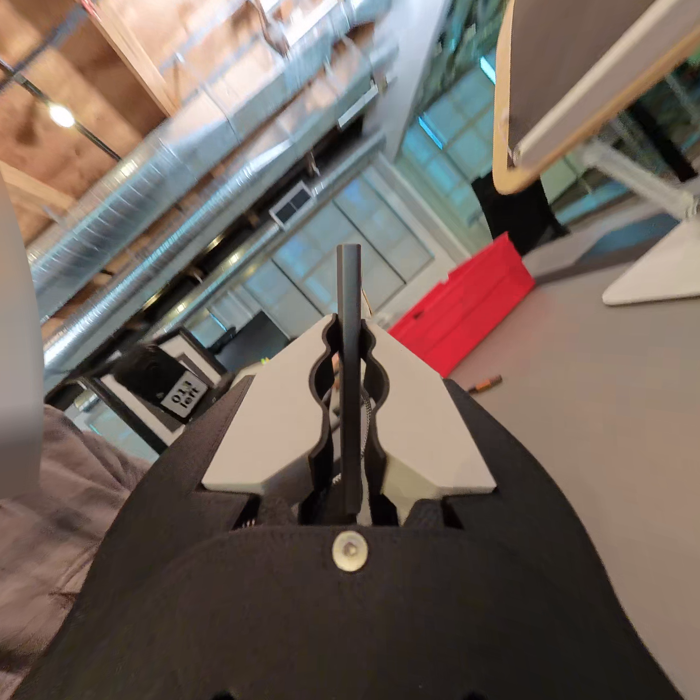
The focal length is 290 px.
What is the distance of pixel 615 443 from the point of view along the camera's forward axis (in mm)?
185

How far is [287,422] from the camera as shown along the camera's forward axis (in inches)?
3.09

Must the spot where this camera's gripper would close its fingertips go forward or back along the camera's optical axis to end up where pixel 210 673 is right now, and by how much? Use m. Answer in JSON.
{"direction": "back", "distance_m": 0.115}

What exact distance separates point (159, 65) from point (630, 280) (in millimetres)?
3525

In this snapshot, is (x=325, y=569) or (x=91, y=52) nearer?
(x=325, y=569)

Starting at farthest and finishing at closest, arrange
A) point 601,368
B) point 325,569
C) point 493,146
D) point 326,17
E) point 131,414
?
point 326,17 → point 131,414 → point 493,146 → point 601,368 → point 325,569

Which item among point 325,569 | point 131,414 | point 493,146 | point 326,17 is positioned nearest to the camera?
point 325,569

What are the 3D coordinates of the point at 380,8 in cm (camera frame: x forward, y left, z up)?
(268.2, -28.1, 311.5)

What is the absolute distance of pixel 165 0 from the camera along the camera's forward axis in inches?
81.63

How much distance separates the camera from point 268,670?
0.125 ft

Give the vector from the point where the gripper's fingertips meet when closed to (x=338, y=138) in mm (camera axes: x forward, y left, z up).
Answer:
(4409, 179, 3272)

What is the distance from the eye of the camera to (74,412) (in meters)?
4.41

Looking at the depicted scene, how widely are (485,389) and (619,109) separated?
0.27m

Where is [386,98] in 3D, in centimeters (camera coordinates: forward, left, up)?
(396.1, -49.4, 338.6)

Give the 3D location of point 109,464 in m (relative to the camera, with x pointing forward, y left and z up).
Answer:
(0.336, 0.275, -0.131)

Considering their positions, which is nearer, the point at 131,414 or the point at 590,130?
the point at 590,130

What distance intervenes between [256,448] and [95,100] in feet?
11.42

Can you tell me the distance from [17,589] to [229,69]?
11.163 ft

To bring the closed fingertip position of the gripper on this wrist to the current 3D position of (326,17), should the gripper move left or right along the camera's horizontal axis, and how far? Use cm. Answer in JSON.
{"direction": "left", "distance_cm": 19.4}

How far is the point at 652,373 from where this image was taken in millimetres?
206

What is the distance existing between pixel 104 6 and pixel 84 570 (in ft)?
9.33

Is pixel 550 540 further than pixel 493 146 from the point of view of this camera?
No

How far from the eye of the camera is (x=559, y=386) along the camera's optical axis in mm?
264

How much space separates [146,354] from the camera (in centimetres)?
26.8

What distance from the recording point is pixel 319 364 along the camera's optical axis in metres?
0.10

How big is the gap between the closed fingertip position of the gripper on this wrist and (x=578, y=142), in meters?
0.27

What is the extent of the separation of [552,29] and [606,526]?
1.332 ft
